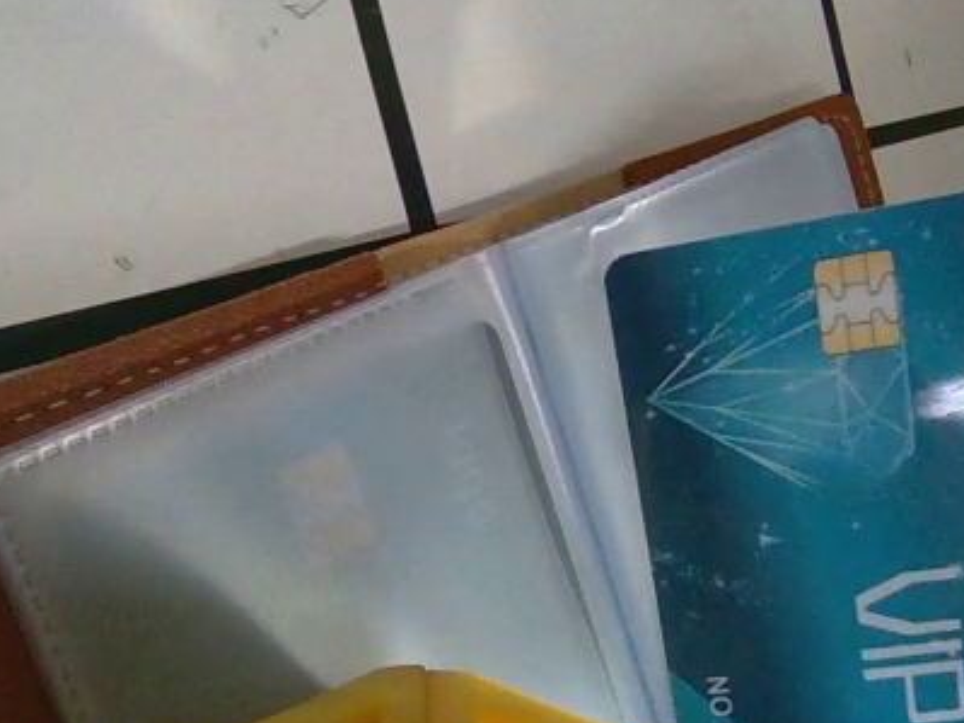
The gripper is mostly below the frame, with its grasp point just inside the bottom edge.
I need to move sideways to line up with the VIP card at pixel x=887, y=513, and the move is 5 centimetres right.
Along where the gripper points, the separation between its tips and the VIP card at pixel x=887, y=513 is 2 centimetres.
